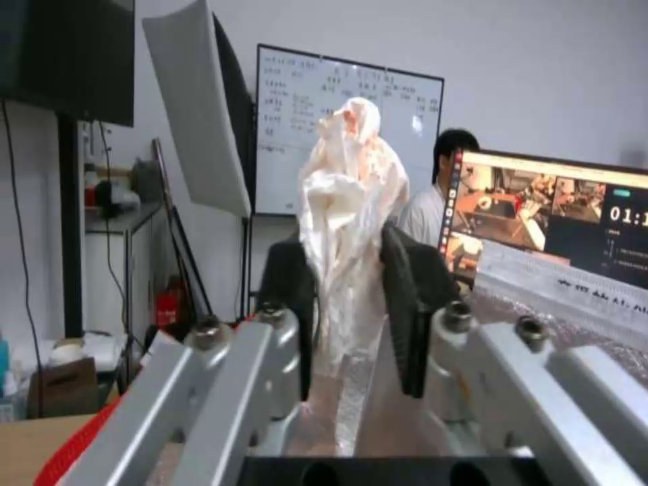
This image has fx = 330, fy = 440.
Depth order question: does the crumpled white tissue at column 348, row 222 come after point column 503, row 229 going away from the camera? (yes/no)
no
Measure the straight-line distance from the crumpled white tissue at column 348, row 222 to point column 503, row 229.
approx. 120.4 cm
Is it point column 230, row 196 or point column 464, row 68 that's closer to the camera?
point column 230, row 196
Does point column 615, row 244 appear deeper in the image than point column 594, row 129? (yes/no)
no
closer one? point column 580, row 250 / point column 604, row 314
point column 604, row 314
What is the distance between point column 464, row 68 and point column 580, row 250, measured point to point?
approx. 249.3 cm
